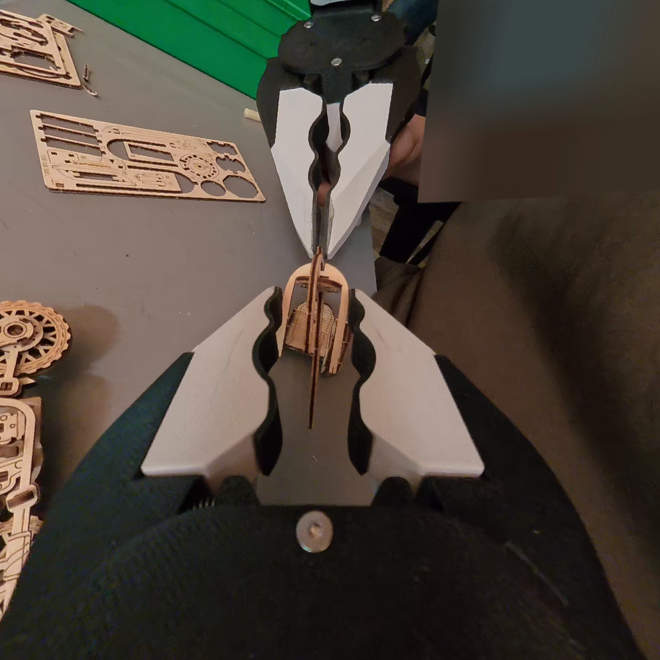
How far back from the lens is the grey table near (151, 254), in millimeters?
Roughly 212 millimeters.
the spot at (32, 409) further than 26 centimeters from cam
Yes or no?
No.
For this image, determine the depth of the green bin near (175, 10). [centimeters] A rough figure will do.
Roughly 33 centimeters.
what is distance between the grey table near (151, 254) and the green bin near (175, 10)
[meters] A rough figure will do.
Roughly 0.33 meters.
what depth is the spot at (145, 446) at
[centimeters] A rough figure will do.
Roughly 7 centimeters.
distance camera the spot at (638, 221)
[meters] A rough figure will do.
Roughly 0.18 meters.
